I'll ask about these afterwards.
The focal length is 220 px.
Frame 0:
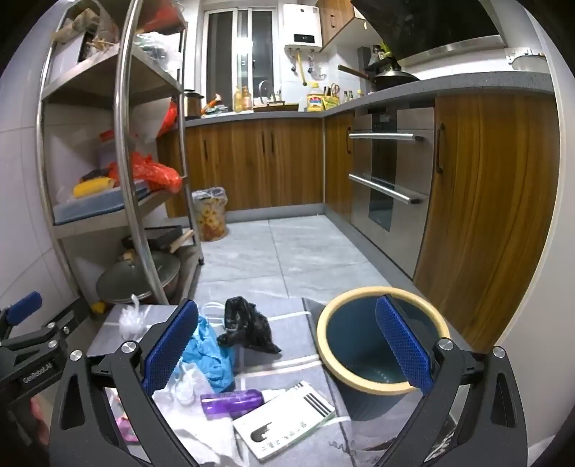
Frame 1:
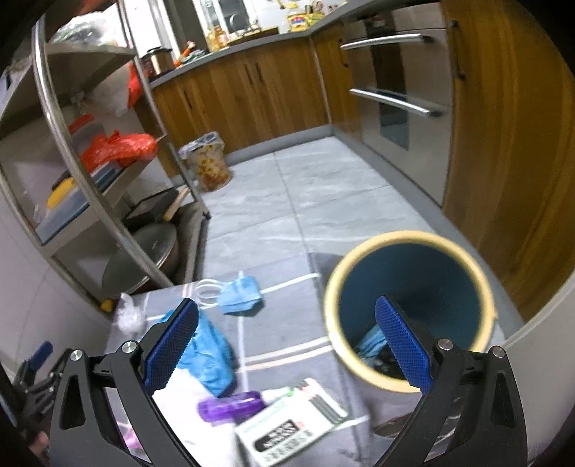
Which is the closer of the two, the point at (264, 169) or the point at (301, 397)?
The point at (301, 397)

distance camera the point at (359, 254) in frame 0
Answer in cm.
Roughly 115.4 cm

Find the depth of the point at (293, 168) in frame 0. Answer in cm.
Roughly 155.2 cm

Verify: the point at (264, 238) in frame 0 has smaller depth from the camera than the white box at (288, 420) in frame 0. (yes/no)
No

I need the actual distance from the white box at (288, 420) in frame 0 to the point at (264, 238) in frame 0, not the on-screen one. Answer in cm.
Roughly 120.5 cm

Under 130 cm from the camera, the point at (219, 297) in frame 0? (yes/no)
Yes

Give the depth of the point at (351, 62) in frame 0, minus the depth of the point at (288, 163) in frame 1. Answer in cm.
23.3 cm

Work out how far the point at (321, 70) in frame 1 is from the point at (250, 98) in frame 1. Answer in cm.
Roughly 48.6 cm

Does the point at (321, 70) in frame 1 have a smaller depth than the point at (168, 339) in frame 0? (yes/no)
No

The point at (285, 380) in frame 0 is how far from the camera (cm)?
Roughly 30.4 cm

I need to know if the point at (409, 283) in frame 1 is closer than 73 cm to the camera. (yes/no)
Yes

